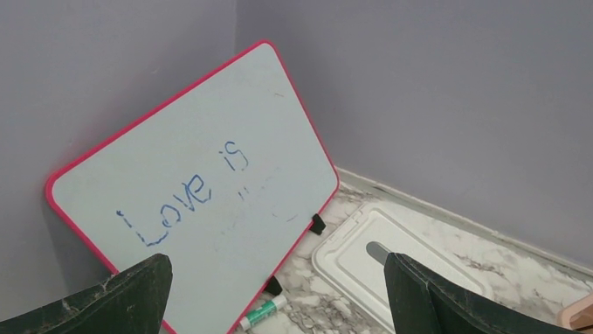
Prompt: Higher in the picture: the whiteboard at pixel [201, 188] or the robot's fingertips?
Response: the whiteboard at pixel [201, 188]

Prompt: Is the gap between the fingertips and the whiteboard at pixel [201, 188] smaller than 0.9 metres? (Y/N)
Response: Y

